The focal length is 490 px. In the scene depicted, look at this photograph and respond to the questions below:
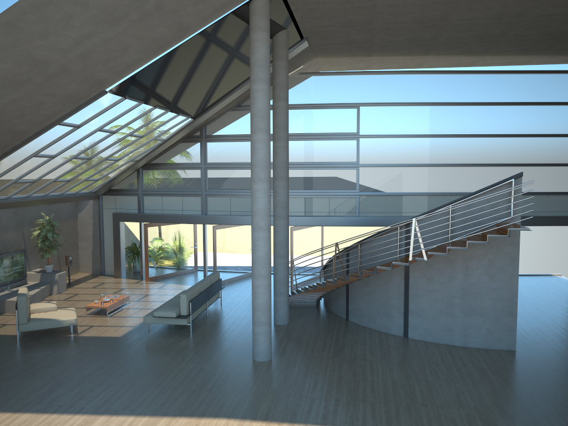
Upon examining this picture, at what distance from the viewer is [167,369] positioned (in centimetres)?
917

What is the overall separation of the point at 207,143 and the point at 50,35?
9102 mm

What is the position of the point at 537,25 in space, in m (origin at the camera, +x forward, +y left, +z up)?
(11.70, -6.02, 4.47)

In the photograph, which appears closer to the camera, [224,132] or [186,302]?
[186,302]

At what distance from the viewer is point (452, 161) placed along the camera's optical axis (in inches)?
598

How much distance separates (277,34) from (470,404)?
8.52 m

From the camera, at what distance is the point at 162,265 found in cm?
1700

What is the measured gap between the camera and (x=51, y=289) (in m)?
14.9

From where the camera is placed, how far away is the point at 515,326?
10.0 meters

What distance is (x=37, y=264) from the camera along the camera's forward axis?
51.6ft

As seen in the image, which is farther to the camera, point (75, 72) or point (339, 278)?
point (339, 278)

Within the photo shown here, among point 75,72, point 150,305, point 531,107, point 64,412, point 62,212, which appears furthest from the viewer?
point 62,212

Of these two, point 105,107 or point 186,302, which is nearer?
point 105,107

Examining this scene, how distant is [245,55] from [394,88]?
5.52 meters

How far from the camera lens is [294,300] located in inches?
547

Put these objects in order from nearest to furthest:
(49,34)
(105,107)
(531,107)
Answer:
(49,34) → (105,107) → (531,107)

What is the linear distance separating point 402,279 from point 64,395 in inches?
274

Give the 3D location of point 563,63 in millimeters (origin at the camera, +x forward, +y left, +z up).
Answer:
(15848, -9016, 4816)

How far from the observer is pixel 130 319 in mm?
12323

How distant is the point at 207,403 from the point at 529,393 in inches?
208

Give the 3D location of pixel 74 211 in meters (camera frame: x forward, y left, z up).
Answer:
(17.69, 7.55, 0.05)

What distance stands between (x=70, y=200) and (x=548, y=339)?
14.0m

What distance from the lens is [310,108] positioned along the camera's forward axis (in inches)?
601
